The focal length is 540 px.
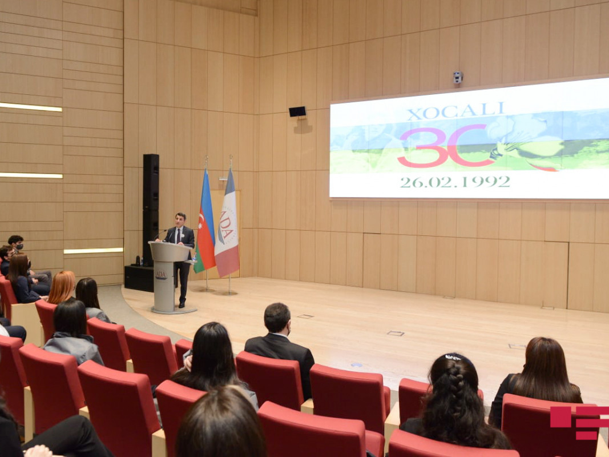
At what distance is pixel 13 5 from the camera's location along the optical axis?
843 cm

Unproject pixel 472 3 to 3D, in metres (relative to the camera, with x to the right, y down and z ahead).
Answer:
(2.56, -3.44, 8.33)

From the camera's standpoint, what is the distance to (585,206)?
7.61 metres

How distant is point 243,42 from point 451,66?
404cm

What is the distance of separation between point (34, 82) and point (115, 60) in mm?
1363

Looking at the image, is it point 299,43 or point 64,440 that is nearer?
point 64,440

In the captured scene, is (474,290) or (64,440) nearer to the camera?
(64,440)

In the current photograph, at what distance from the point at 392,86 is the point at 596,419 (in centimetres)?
760

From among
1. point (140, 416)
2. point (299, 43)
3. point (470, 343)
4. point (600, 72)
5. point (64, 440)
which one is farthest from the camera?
point (299, 43)

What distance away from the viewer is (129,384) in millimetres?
2277

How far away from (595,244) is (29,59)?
8984 mm

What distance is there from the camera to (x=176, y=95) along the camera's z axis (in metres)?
9.72

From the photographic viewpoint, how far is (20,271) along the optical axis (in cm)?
556

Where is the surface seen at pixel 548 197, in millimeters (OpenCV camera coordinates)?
(3471, -435, 7800)

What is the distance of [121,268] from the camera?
9.48 metres

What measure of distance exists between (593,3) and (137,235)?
310 inches

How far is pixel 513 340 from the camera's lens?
238 inches

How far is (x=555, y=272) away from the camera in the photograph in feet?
25.8

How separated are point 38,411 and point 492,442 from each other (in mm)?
2315

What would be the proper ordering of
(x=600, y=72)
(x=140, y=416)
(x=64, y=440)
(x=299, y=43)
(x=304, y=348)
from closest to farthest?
1. (x=64, y=440)
2. (x=140, y=416)
3. (x=304, y=348)
4. (x=600, y=72)
5. (x=299, y=43)

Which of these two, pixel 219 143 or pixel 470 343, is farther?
pixel 219 143

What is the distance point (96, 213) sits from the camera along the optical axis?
363 inches

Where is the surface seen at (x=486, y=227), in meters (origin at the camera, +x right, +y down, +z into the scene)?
(2.77, -0.02, 8.30)
